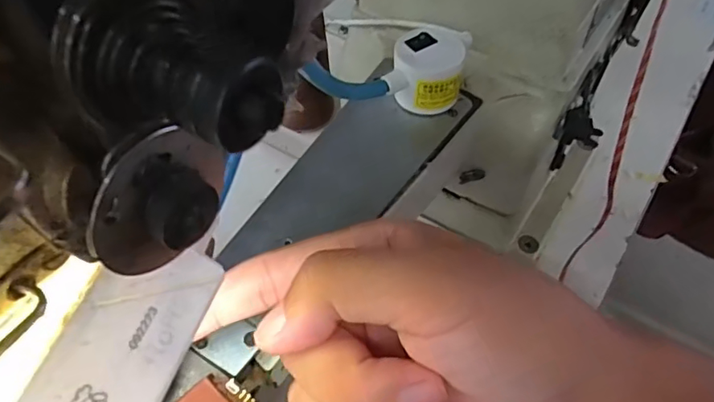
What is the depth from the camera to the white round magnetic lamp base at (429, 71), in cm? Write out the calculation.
Opposite edges: (423, 28), (423, 115)
Actual size across the line of sight ≈ 4.6 cm
Size in the image = 115 − 28 = 87 px
Focal length ≈ 550 px
Depth = focal length × actual size ÷ size in the image = 550 × 4.6 ÷ 87 = 29.1 cm
